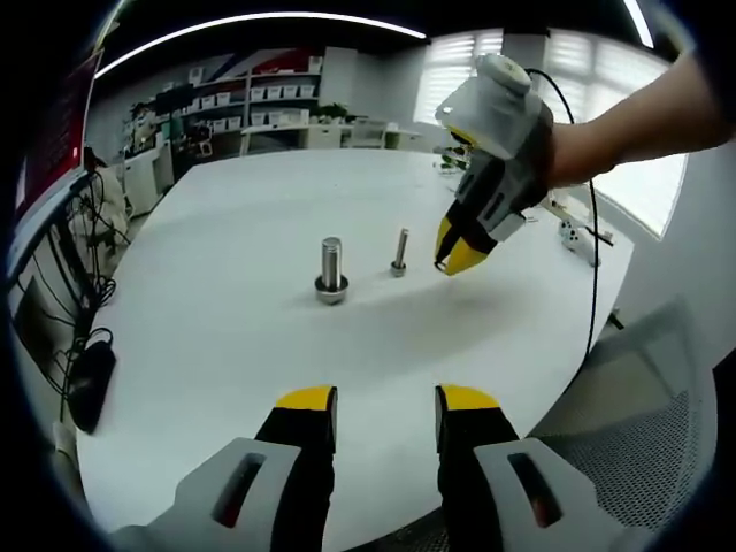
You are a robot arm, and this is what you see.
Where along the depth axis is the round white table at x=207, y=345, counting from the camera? The distance from the camera to the round white table at x=207, y=345 is 7.2 inches.
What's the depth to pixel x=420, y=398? Relative to the camera, pixel x=420, y=398 sits at a depth of 7.2 inches.
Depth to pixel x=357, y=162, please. Pixel x=357, y=162 appears at a camera distance of 31.2 inches.
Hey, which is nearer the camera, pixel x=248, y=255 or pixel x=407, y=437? Measured from the camera, the closer of pixel x=248, y=255 and pixel x=407, y=437 is pixel x=407, y=437.
